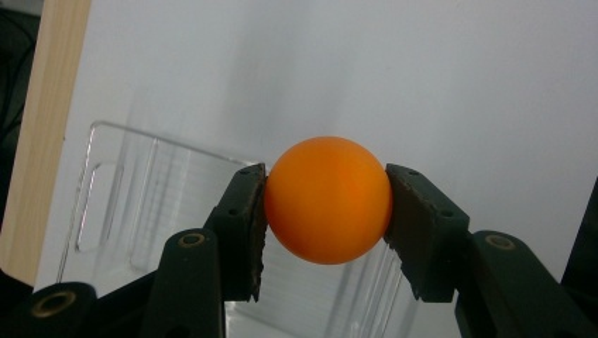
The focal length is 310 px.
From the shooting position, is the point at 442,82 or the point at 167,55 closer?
the point at 442,82

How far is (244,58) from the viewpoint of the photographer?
30.1cm

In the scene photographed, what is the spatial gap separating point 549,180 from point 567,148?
2.8 cm

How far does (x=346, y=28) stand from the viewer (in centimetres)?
27.6

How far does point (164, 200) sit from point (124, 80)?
0.141 meters

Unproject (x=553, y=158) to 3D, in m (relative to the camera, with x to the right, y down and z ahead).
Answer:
(0.202, -0.009, 0.240)

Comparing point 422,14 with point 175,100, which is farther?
point 175,100

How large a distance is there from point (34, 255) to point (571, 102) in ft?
2.007

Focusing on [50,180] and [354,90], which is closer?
[354,90]

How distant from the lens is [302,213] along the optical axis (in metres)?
0.076

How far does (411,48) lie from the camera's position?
0.264m

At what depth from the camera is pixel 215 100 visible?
0.311 metres

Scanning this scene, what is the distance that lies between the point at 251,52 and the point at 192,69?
6.7 cm

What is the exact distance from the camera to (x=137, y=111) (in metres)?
0.336

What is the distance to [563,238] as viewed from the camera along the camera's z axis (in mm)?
240

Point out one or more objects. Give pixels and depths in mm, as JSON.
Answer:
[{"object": "tray", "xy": [116, 204], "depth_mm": 347}, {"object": "orange ball", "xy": [327, 199], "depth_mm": 75}]

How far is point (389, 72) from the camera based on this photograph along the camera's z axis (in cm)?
26.8

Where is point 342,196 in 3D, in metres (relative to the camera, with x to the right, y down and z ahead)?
(0.011, 0.007, 0.076)
